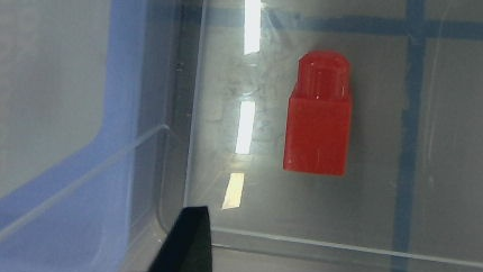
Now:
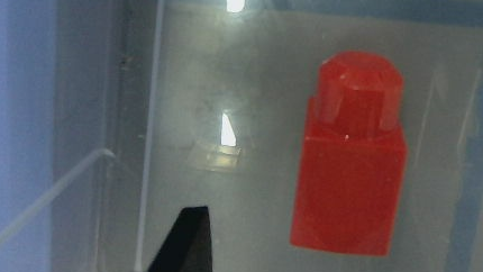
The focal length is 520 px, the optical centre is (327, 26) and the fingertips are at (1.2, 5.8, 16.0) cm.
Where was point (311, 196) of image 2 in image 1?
[295, 135]
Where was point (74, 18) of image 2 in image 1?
[151, 35]
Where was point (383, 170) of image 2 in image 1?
[338, 118]
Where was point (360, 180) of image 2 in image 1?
[324, 124]
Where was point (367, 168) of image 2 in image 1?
[329, 117]
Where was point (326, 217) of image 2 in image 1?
[305, 149]
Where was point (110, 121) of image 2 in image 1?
[169, 105]
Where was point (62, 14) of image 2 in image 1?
[145, 32]
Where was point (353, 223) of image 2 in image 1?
[321, 153]
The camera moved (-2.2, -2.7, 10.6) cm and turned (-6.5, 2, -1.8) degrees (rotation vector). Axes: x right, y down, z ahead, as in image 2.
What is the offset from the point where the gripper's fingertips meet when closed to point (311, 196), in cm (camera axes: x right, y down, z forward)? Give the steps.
In image 1: (295, 135)
Lens distortion: small
With the camera's turn undone = (295, 135) rotated by (6.5, -2, 1.8) degrees = (275, 73)
Shift in y = 73 - 196 = -123 px
Pixels from centre = 73 - 26 = 47 px
Depth = (focal length * move down - pixels from centre * move ahead) / shift = (520 * (-2.7) - 47 * 10.6) / (-123) = (-1404 - 498.2) / (-123) = -1902.2 / (-123) = 15.5 cm
Right of the camera = (x - centre x) * depth / focal length = (311 - 327) * 15.5 / 520 = -0.5 cm
Down from the camera = (y - centre y) * depth / focal length = (196 - 26) * 15.5 / 520 = 5.1 cm
Offset = (right, down, depth) - fingertips = (-0.5, 5.1, 15.5) - (1.2, 5.8, 16.0) = (-1.7, -0.7, -0.5) cm
Between the fingers? yes
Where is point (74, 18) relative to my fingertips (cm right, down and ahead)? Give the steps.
In image 1: (151, 35)
Lens distortion: small
With the camera's turn undone = (151, 35) rotated by (6.5, -2, 1.8) degrees = (130, -30)
Shift in x = 130 - 74 = 56 px
Pixels from centre = 130 - 327 = -197 px
Depth = (focal length * move right - pixels from centre * move ahead) / shift = (520 * (-2.2) - (-197) * 10.6) / 56 = (-1144 - (-2088.2)) / 56 = 944.2 / 56 = 16.9 cm
Right of the camera = (x - centre x) * depth / focal length = (74 - 327) * 16.9 / 520 = -8.2 cm
Down from the camera = (y - centre y) * depth / focal length = (18 - 26) * 16.9 / 520 = -0.3 cm
Offset = (right, down, depth) - fingertips = (-8.2, -0.3, 16.9) - (1.2, 5.8, 16.0) = (-9.4, -6.1, 0.9) cm
Between the fingers? no
